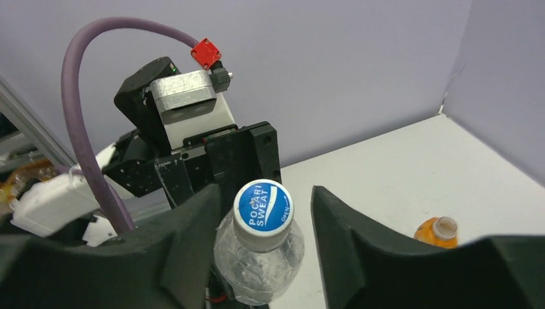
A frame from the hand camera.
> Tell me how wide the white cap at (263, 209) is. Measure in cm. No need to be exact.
roughly 3 centimeters
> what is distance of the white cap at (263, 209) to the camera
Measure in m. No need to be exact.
roughly 0.13 meters
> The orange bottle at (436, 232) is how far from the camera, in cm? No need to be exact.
roughly 42 centimeters
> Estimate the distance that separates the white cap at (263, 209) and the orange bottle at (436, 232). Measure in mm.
roughly 392 millimeters
